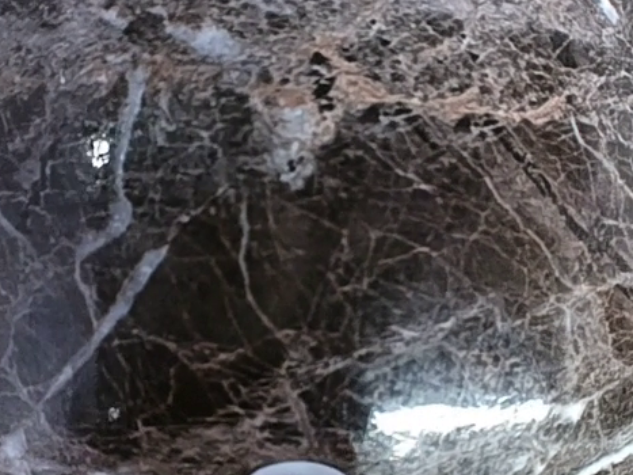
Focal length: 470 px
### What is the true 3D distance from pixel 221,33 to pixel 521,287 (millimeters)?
Best guess: 81 millimeters.

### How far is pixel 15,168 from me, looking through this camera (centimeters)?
I'd estimate 8 centimeters.

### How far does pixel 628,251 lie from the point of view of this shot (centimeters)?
Around 10 centimeters.

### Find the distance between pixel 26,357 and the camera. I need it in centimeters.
Depth: 8 centimeters.

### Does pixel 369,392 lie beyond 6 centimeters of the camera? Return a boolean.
true

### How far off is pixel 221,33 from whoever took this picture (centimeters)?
I'd estimate 8 centimeters.

